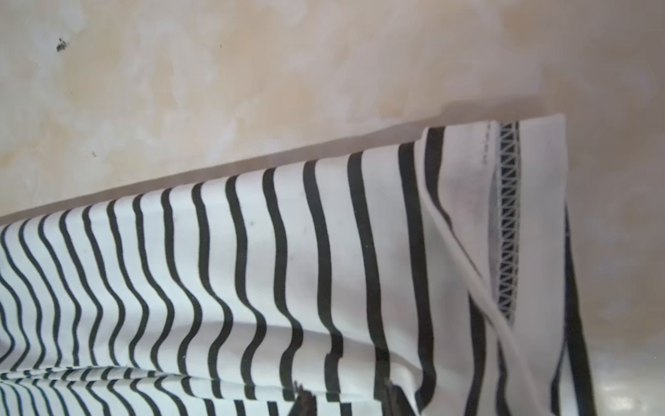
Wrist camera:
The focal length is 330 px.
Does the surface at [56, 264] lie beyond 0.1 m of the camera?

yes

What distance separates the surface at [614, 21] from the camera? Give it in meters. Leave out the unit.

0.095

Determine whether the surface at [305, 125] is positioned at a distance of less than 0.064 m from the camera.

no

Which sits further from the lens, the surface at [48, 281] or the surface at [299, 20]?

surface at [48, 281]

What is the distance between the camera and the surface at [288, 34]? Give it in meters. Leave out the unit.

0.138

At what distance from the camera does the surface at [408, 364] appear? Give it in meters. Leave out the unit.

0.122

